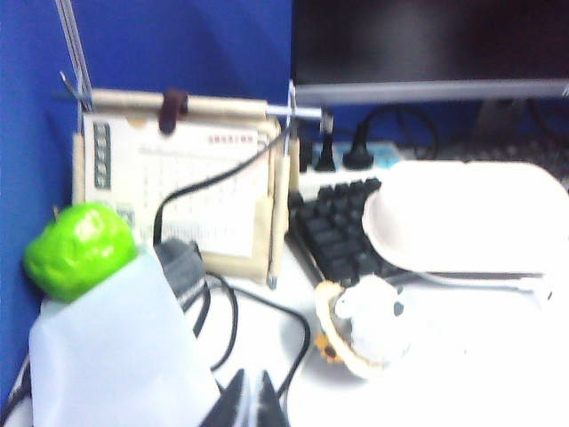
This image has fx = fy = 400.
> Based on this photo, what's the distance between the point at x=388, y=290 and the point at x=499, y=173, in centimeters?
They're about 17.8 cm apart.
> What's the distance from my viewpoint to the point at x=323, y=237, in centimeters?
I'd estimate 37.9 cm.
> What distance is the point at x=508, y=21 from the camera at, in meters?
I'd say 0.389 m.
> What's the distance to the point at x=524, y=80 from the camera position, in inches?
The depth is 16.8 in.
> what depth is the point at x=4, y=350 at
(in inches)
11.0 in, roughly.
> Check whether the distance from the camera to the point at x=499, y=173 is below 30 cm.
Nope
